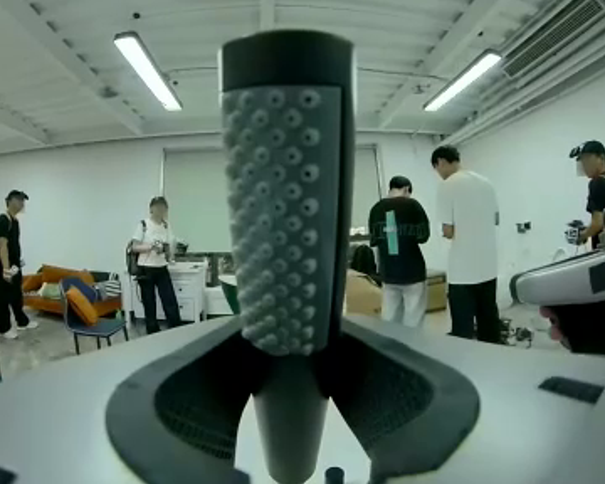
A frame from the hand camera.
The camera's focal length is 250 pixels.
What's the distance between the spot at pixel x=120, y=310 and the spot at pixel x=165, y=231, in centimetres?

~136 cm

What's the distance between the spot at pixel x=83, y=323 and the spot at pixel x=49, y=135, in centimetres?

~315 cm

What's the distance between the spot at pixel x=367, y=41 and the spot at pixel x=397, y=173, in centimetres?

~221 cm

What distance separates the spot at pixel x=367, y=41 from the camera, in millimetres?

~1770 mm

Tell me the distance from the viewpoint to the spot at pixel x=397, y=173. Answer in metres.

~3.68 m

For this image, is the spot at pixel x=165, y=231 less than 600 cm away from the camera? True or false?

true

